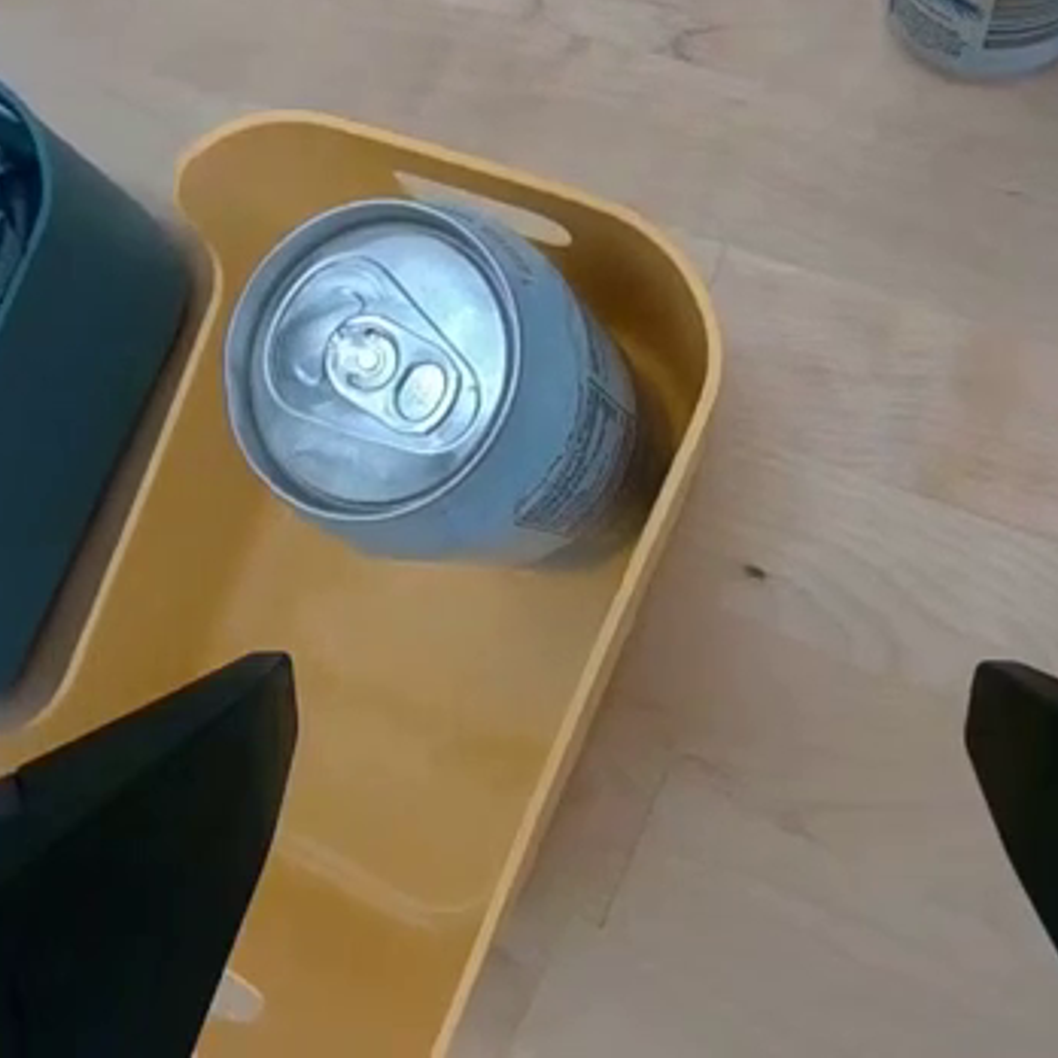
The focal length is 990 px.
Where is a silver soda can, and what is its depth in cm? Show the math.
Location: (433, 405)
Opposite edges: (434, 205), (434, 557)
Size in pixels = 557 − 205 = 352 px
True size ≈ 6.0 cm
Depth = focal length × true size / size in pixels = 990 × 6.0 / 352 = 16.9 cm
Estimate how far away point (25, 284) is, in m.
0.249
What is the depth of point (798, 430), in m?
0.267
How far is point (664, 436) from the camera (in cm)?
25.8
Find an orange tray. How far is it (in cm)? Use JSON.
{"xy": [454, 658], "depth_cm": 28.6}
